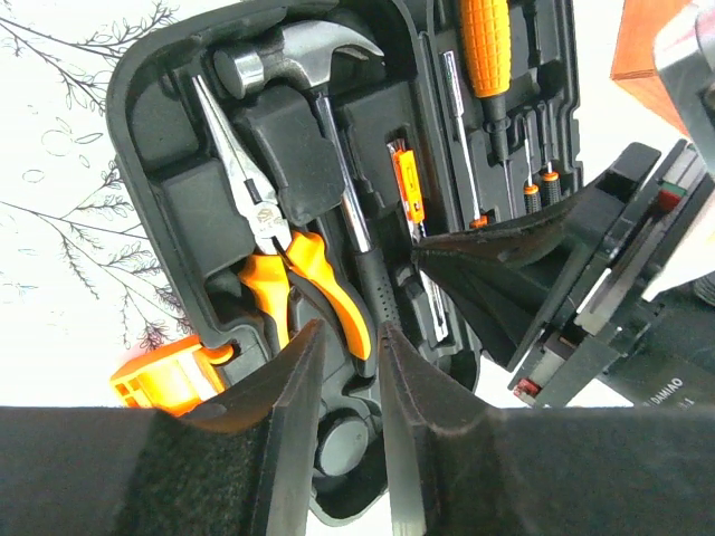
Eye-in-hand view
Tracing a straight line with your finger from the fat orange screwdriver near (485, 17) toward the hammer near (296, 53), do you move right or left?
A: left B: right

A

If x-coordinates increased from the right edge toward the left edge, would the fat orange screwdriver near (485, 17) have a lower x-coordinate than the hammer near (296, 53)?
A: no B: yes

B

